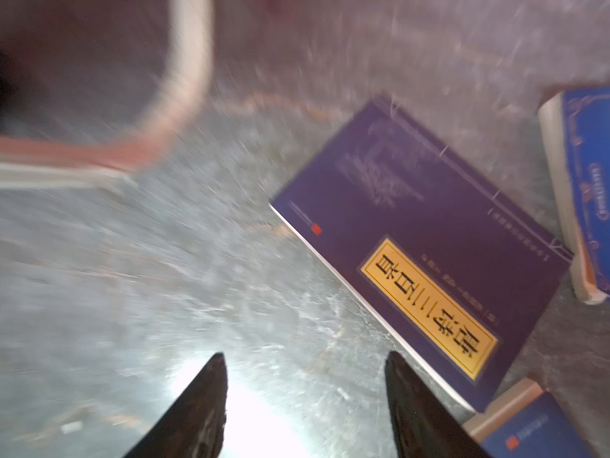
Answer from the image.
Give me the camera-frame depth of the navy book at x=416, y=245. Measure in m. approximately 0.190 m
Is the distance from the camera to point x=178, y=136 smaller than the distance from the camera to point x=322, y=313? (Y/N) N
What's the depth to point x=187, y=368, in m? approximately 0.198 m
